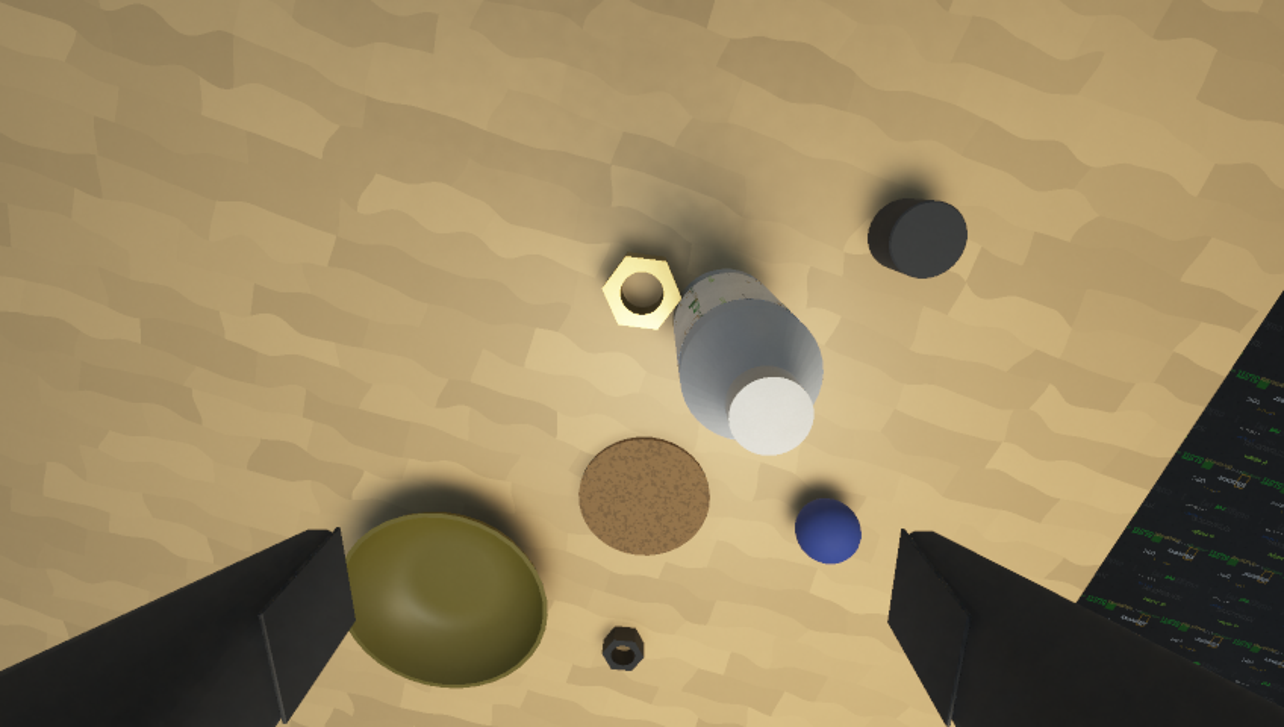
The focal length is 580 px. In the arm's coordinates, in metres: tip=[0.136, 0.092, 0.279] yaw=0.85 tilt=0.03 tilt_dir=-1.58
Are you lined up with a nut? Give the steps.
Nut: pixel (636, 312)
Spot straight below the gripper: (646, 289)
Gap right in the picture ≈ -0.005 m
Gap up in the picture ≈ -0.011 m
Picture right, in the arm's axes = (cos(yaw), sin(yaw)) = (cos(0.85), sin(0.85)) = (0.660, 0.751)
Picture up, in the arm's axes = (-sin(yaw), cos(yaw)) = (-0.751, 0.660)
Move = gap right · picture right + gap up · picture up = -0.005 · (0.660, 0.751) + (-0.011) · (-0.751, 0.660) = (0.005, -0.011) m
Goal = tip + move = (0.136, 0.092) + (0.005, -0.011) = (0.141, 0.081) m
Distance to move = √(0.005² + (-0.011)²) = 0.012 m
Lined up (within 0.02 m)? 0.012 < 0.02, so yes
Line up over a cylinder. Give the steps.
Cylinder: pixel (918, 237)
Spot straight below the gripper: (646, 289)
Gap right in the picture ≈ 0.140 m
Gap up in the picture ≈ 0.033 m
Picture right, in the arm's axes = (cos(yaw), sin(yaw)) = (cos(0.85), sin(0.85)) = (0.660, 0.751)
Picture up, in the arm's axes = (-sin(yaw), cos(yaw)) = (-0.751, 0.660)
Move = gap right · picture right + gap up · picture up = 0.140 · (0.660, 0.751) + 0.033 · (-0.751, 0.660) = (0.068, 0.127) m
Goal = tip + move = (0.136, 0.092) + (0.068, 0.127) = (0.204, 0.219) m
Distance to move = √(0.068² + 0.127²) = 0.144 m
Lined up to begin with (within 0.02 m)? 0.144 ≥ 0.02, so no
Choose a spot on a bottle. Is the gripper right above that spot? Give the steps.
Bottle: pixel (745, 362)
Spot straight below the gripper: (646, 289)
Gap right in the picture ≈ 0.040 m
Gap up in the picture ≈ -0.005 m
Picture right, in the arm's axes = (cos(yaw), sin(yaw)) = (cos(0.85), sin(0.85)) = (0.660, 0.751)
Picture up, in the arm's axes = (-sin(yaw), cos(yaw)) = (-0.751, 0.660)
Move = gap right · picture right + gap up · picture up = 0.040 · (0.660, 0.751) + (-0.005) · (-0.751, 0.660) = (0.030, 0.027) m
Goal = tip + move = (0.136, 0.092) + (0.030, 0.027) = (0.166, 0.119) m
Distance to move = √(0.030² + 0.027²) = 0.040 m
Lined up (within 0.02 m)? 0.040 ≥ 0.02, so no
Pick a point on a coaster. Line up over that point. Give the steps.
Coaster: pixel (644, 496)
Spot straight below the gripper: (646, 289)
Gap right in the picture ≈ -0.001 m
Gap up in the picture ≈ -0.135 m
Picture right, in the arm's axes = (cos(yaw), sin(yaw)) = (cos(0.85), sin(0.85)) = (0.660, 0.751)
Picture up, in the arm's axes = (-sin(yaw), cos(yaw)) = (-0.751, 0.660)
Move = gap right · picture right + gap up · picture up = -0.001 · (0.660, 0.751) + (-0.135) · (-0.751, 0.660) = (0.101, -0.090) m
Goal = tip + move = (0.136, 0.092) + (0.101, -0.090) = (0.237, 0.002) m
Distance to move = √(0.101² + (-0.090)²) = 0.135 m
Lined up to begin with (within 0.02 m)? 0.135 ≥ 0.02, so no
